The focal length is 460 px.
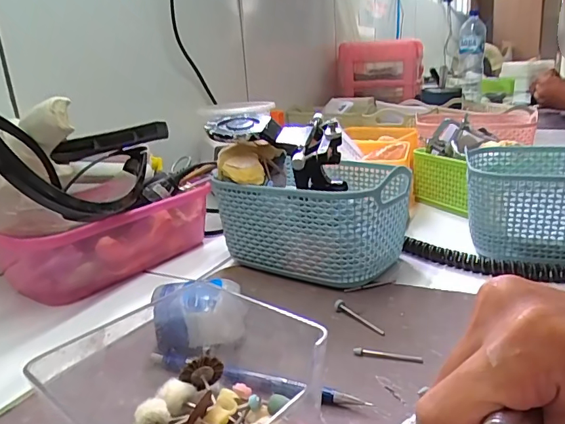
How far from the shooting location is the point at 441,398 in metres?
0.153

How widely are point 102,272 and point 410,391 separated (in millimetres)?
279

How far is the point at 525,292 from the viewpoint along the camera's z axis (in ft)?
0.531

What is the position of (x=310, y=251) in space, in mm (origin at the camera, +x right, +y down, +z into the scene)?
(22, 31, 367)

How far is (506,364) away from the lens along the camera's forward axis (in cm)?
14.3

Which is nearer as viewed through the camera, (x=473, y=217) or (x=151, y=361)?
(x=151, y=361)

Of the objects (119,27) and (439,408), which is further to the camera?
(119,27)

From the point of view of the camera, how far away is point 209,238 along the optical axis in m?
0.510

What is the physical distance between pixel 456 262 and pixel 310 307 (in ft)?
0.460

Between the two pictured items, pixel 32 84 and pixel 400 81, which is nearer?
pixel 32 84

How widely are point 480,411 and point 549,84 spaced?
1.162 m

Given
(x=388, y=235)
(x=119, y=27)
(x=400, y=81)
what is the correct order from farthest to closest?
(x=400, y=81), (x=119, y=27), (x=388, y=235)

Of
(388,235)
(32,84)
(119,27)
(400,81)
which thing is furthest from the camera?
(400,81)

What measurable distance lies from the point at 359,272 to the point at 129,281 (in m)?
0.210

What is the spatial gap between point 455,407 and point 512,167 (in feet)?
1.246

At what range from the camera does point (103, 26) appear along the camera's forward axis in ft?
2.082

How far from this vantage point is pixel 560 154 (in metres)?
0.445

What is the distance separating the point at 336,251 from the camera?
0.354 meters

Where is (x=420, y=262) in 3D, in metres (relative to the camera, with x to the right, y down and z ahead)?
(0.127, 0.047, 0.416)

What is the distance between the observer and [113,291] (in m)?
0.414

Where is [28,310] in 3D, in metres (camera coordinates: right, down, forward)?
(-0.207, 0.081, 0.397)

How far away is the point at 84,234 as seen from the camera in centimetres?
38.2

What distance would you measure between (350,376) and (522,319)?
0.144 metres
